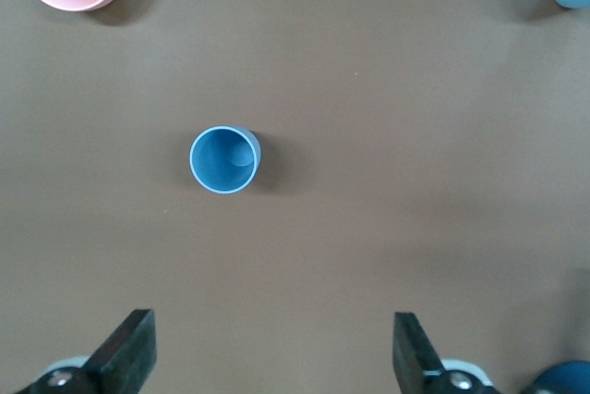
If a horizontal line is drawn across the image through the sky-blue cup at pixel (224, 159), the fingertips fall below it.
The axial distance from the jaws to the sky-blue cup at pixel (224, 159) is 41 cm.
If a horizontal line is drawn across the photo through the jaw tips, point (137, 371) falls below it.
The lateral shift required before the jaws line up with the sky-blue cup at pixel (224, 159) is 10 cm left.
